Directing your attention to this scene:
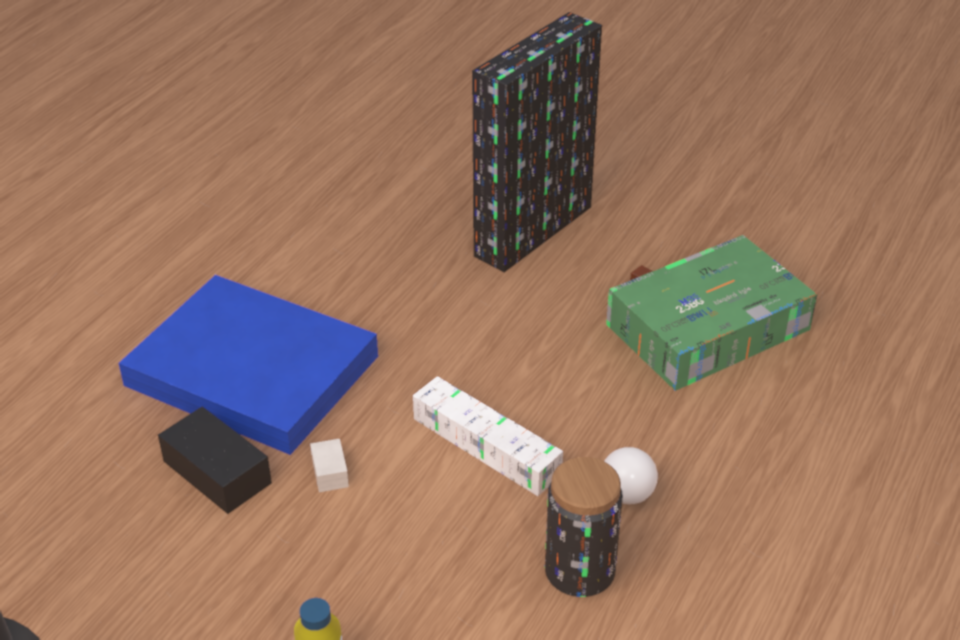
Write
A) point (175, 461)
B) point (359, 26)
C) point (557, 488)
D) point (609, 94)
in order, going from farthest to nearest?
point (359, 26) > point (609, 94) > point (175, 461) > point (557, 488)

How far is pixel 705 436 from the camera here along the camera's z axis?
5.479 ft

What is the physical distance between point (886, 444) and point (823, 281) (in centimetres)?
31.1

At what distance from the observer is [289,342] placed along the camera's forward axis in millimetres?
1741

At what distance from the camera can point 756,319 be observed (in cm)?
173.9

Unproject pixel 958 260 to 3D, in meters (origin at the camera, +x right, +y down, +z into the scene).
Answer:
(0.667, -0.083, 1.929)

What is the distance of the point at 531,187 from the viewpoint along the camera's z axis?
1868 mm

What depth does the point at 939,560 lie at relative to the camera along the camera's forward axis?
1.524m

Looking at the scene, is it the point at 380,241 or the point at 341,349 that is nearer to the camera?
the point at 341,349

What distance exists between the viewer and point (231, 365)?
67.27 inches

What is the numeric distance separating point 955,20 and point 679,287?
100.9cm

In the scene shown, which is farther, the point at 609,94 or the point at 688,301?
the point at 609,94

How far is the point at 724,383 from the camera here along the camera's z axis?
68.53 inches

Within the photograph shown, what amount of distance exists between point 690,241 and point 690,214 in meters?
0.065

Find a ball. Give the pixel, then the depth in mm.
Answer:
(634, 473), 1546 mm

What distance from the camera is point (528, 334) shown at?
1.813 metres

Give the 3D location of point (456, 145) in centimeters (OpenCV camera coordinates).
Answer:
(-3.7, -27.1, 215.2)

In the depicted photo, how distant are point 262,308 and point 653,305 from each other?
50.3 cm
